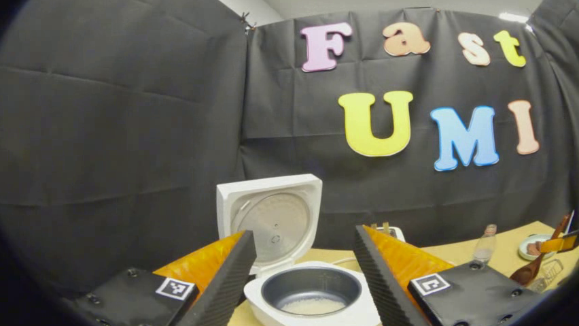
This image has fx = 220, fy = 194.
[request] Can you tell how far the point at (445, 37) is from the camera (cm)?
[reply] 73.5
[request] Which of the two, the point at (287, 62) or the point at (158, 21), is further from the camera?
[reply] point at (287, 62)
[request] What's the depth of the point at (218, 13) in this frame (cm)?
[reply] 93.5
